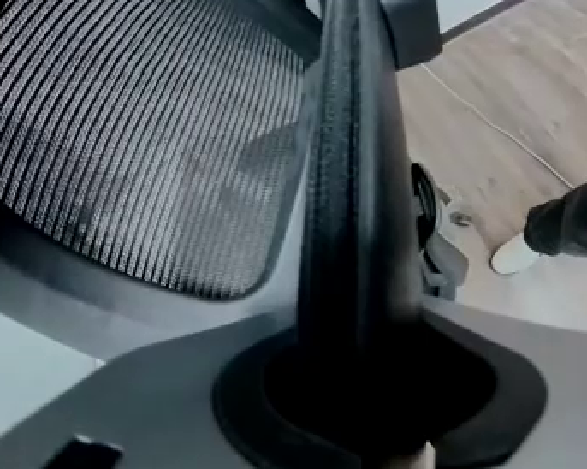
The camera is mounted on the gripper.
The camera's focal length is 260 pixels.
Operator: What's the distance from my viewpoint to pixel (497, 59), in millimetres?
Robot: Close to 846 millimetres.
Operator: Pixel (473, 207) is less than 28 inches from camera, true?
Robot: No
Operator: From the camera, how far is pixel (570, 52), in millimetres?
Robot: Approximately 573 millimetres.
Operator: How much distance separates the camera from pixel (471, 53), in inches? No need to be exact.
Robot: It's 37 inches away.
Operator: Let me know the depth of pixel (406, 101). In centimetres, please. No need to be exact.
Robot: That's 116 centimetres.
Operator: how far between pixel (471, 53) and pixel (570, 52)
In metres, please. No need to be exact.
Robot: Roughly 0.56 metres.
